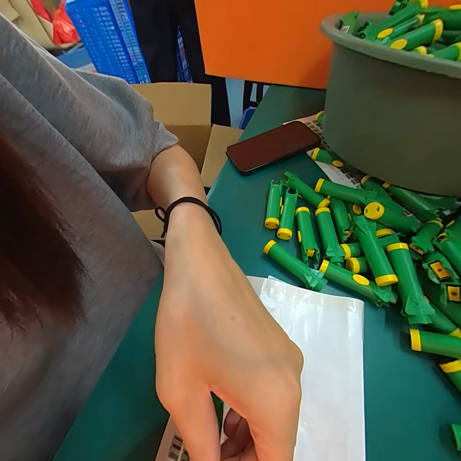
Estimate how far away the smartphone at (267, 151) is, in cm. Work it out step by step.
Edges: (232, 163), (313, 131)
True span across the line of sight ≈ 15.8 cm
Span in the image = √((313 - 232)² + (163 - 131)²) = 87 px
Focal length ≈ 220 px
Distance from the camera = focal length · true span / span in the image = 220 · 15.8 / 87 = 40.0 cm
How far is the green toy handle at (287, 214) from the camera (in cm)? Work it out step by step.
Edges: (293, 192), (283, 240)
True span across the line of sight ≈ 7.0 cm
Span in the image = √((293 - 283)² + (240 - 192)²) = 49 px
Distance from the camera = focal length · true span / span in the image = 220 · 7.0 / 49 = 31.4 cm
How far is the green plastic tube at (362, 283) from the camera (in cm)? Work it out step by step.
Edges: (319, 269), (396, 301)
True span across the line of sight ≈ 9.5 cm
Span in the image = √((396 - 319)² + (301 - 269)²) = 83 px
Distance from the camera = focal length · true span / span in the image = 220 · 9.5 / 83 = 25.2 cm
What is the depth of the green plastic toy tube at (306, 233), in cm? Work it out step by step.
Edges: (303, 206), (314, 268)
True span across the line of sight ≈ 8.3 cm
Span in the image = √((314 - 303)² + (268 - 206)²) = 63 px
Distance from the camera = focal length · true span / span in the image = 220 · 8.3 / 63 = 29.0 cm
